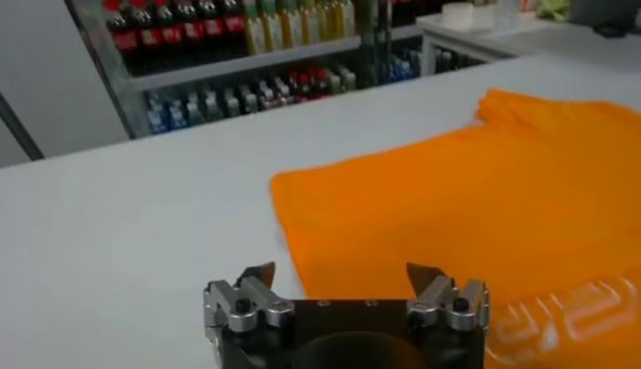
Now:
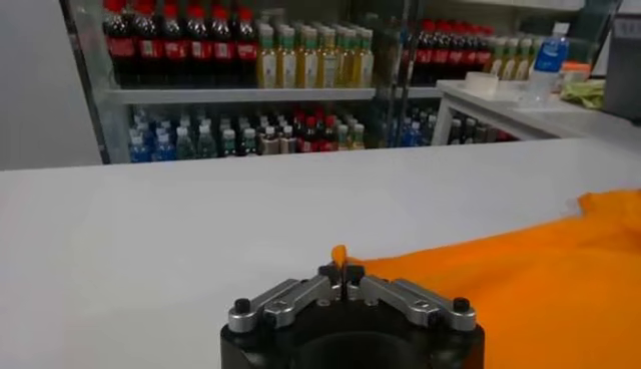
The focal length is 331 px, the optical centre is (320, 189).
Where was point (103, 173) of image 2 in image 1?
[137, 145]
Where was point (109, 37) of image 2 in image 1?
[114, 33]
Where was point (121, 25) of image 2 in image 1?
[122, 20]
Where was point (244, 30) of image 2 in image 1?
[229, 4]
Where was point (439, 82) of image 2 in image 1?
[418, 20]
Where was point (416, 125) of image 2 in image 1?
[406, 65]
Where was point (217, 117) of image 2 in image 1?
[221, 89]
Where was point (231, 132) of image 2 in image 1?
[235, 101]
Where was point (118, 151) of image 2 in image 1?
[141, 133]
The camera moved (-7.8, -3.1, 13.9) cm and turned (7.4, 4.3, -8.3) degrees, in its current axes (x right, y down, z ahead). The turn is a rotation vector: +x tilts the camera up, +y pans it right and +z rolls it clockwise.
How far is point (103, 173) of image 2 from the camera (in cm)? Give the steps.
Same point in image 1: (137, 145)
Lens distortion: small
With the camera's turn undone = (137, 145) rotated by (-7.4, -4.3, 8.3) degrees = (112, 158)
Disparity in y = 158 − 173 = -15 px
Pixels from centre = 158 − 189 = -31 px
Depth = (focal length × move down − pixels from centre × move ahead) / disparity = (331 × (-3.1) − (-31) × 13.9) / (-15) = (-1026.1 − (-430.9)) / (-15) = -595.2 / (-15) = 39.7 cm
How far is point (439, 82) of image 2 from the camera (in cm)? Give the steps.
Same point in image 1: (418, 20)
Lens distortion: small
With the camera's turn undone = (418, 20) rotated by (-7.4, -4.3, 8.3) degrees = (406, 86)
Disparity in x = 406 − 439 = -33 px
Pixels from centre = 406 − 320 = 86 px
Depth = (focal length × move right − pixels from centre × move ahead) / disparity = (331 × (-7.8) − 86 × 13.9) / (-33) = (-2581.8 − 1195.4) / (-33) = -3777.2 / (-33) = 114.5 cm
